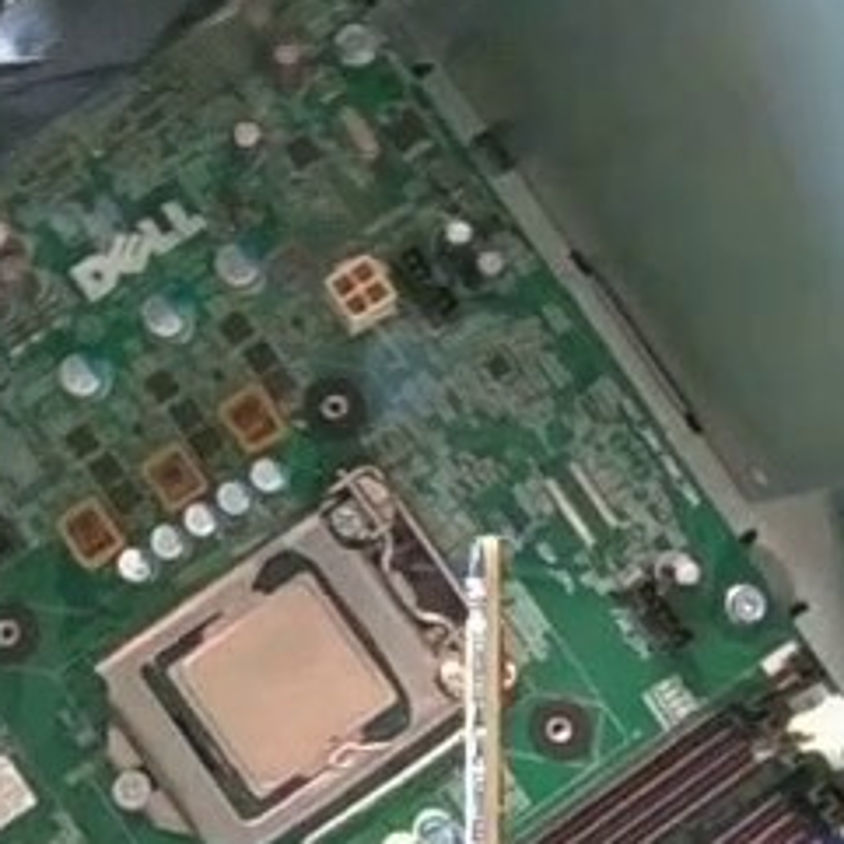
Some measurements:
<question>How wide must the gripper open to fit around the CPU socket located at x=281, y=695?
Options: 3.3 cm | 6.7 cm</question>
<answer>6.7 cm</answer>
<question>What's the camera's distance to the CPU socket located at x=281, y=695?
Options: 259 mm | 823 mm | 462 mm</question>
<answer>259 mm</answer>
